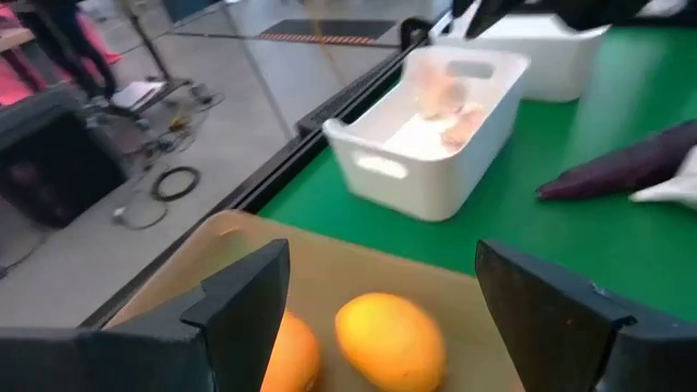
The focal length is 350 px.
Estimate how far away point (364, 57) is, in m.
2.837
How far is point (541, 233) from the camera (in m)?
0.306
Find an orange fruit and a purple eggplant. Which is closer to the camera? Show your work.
Orange fruit: at (390, 339), depth: about 21.3 cm
Purple eggplant: at (637, 167), depth: about 30.2 cm
Depths: 21.3 < 30.2
Answer: orange fruit
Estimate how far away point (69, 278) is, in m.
1.624
